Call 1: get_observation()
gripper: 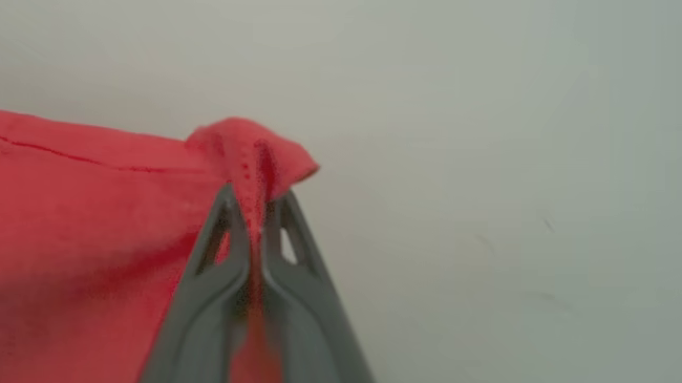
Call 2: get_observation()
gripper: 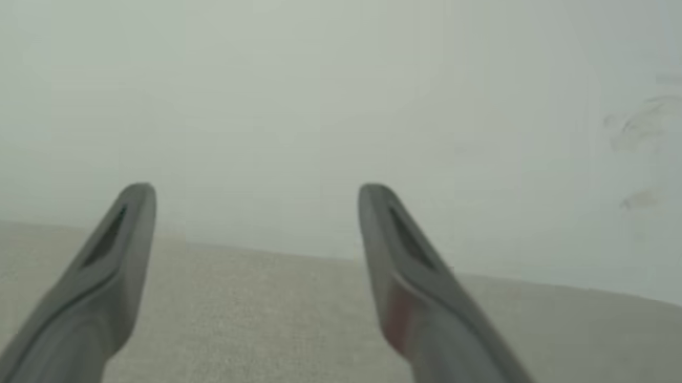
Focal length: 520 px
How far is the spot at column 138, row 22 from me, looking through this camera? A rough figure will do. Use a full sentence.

The spot at column 138, row 22 appears at a camera distance of 61 cm.

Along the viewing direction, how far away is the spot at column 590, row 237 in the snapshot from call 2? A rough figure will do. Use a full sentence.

The estimated depth of the spot at column 590, row 237 in the snapshot from call 2 from the camera is 70 cm.

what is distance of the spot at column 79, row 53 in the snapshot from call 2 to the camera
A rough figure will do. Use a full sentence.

The spot at column 79, row 53 in the snapshot from call 2 lies at roughly 63 cm from the camera.

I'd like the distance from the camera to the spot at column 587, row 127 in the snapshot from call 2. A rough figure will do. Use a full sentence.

The depth of the spot at column 587, row 127 in the snapshot from call 2 is 65 cm.

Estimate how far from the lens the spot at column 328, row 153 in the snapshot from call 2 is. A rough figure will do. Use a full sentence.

In camera coordinates, the spot at column 328, row 153 in the snapshot from call 2 has a depth of 67 cm.

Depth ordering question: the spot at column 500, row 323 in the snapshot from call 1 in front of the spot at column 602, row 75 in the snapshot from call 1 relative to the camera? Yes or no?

no

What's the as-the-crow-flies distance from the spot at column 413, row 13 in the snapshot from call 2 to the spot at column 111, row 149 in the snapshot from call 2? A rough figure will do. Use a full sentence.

The spot at column 413, row 13 in the snapshot from call 2 and the spot at column 111, row 149 in the snapshot from call 2 sit about 43 cm from each other.

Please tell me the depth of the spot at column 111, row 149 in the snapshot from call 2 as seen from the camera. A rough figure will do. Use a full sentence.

The range from the camera to the spot at column 111, row 149 in the snapshot from call 2 is 67 cm.

